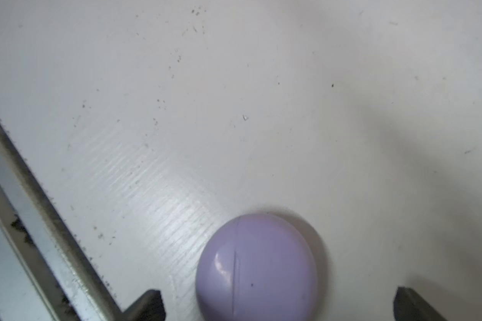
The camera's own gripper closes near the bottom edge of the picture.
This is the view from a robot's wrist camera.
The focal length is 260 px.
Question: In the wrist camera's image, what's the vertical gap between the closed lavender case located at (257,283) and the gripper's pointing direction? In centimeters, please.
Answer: 0.3 cm up

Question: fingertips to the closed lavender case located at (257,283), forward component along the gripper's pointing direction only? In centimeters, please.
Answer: 0.6 cm

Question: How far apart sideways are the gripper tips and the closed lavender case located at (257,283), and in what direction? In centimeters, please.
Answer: 0.7 cm left

